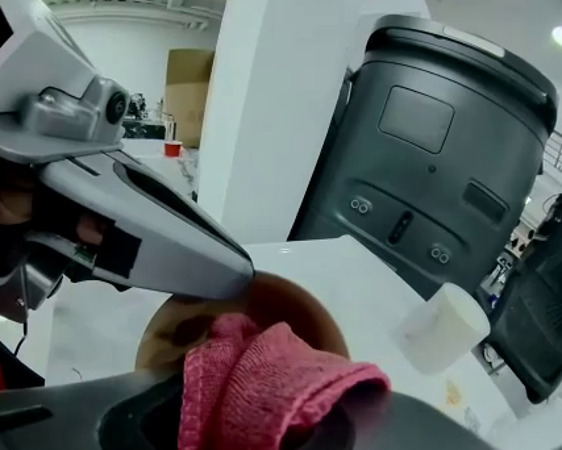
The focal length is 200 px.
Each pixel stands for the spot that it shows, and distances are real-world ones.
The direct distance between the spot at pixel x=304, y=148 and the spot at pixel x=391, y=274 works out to 13.6 inches.
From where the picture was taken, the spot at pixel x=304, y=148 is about 19.8 inches away.
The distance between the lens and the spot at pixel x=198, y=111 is 48.4 inches.
